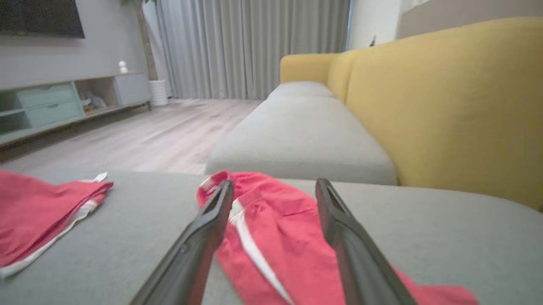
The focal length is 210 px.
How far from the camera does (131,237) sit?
0.26 meters

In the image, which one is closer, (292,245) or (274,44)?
(292,245)

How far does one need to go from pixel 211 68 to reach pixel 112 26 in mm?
1367

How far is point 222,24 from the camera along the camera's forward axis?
314.3 cm

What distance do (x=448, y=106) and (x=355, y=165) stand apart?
0.779ft

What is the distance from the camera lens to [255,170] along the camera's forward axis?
595 millimetres

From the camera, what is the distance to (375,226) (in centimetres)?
27.7

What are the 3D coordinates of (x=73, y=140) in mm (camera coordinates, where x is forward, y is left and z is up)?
(1789, 1754, 252)

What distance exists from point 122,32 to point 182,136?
1.97 metres

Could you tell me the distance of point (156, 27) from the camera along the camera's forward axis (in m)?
3.19

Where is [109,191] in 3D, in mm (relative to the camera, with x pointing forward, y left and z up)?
(369, 292, -40)

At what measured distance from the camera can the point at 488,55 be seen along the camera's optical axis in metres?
0.38

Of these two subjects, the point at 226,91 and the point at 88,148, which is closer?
the point at 88,148

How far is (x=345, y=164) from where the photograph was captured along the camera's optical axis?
1.857ft

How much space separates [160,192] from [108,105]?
266.9cm

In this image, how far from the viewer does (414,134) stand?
1.842 ft

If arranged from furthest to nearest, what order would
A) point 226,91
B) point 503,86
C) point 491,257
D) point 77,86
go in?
point 226,91 > point 77,86 > point 503,86 > point 491,257

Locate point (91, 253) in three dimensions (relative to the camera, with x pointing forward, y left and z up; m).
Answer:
(0.238, 0.213, -0.100)

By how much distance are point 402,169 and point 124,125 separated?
252.7cm

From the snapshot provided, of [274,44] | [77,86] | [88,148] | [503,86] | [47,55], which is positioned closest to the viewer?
[503,86]

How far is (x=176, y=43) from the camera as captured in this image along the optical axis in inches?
131.25

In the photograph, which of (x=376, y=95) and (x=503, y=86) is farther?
(x=376, y=95)

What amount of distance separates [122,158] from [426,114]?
170.4 cm
